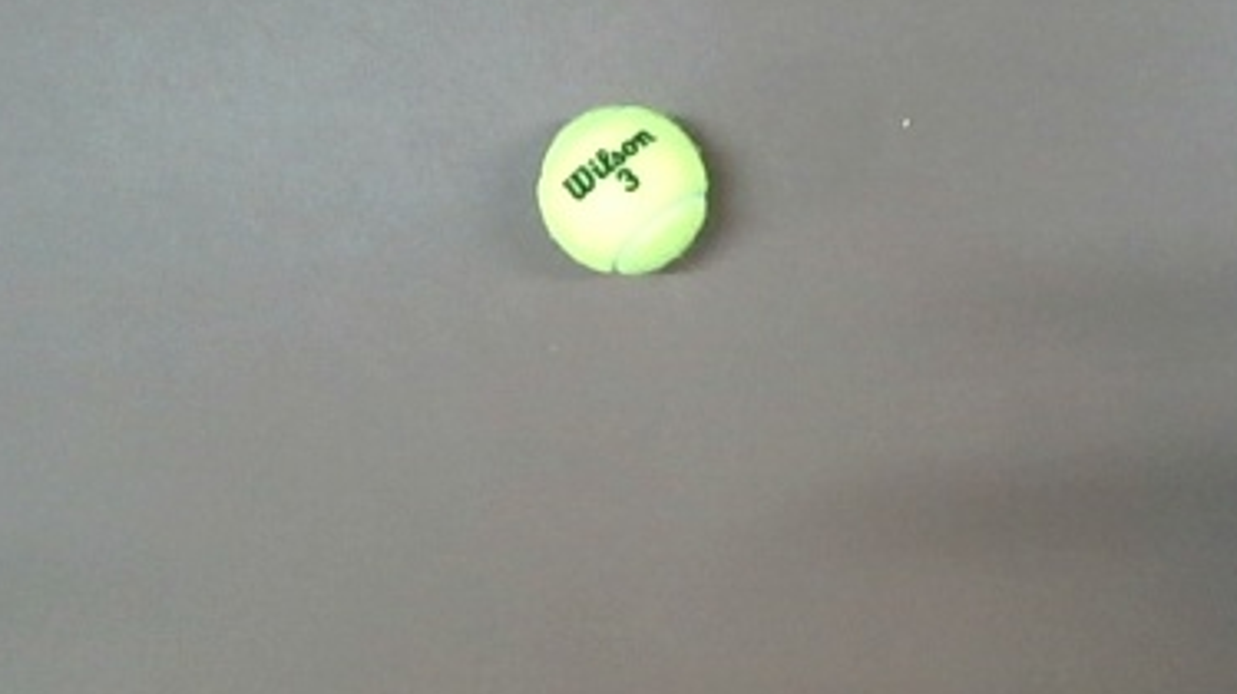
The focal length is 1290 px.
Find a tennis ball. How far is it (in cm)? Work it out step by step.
Location: (620, 186)
Endpoints: (537, 190), (706, 190)
Span in the image = 706 - 537 = 169 px
Physical span: about 6.7 cm
Depth = focal length * physical span / span in the image = 1290 * 6.7 / 169 = 51.1 cm
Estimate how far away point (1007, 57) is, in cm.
54.8
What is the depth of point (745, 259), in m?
0.56
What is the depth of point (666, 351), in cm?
57.3
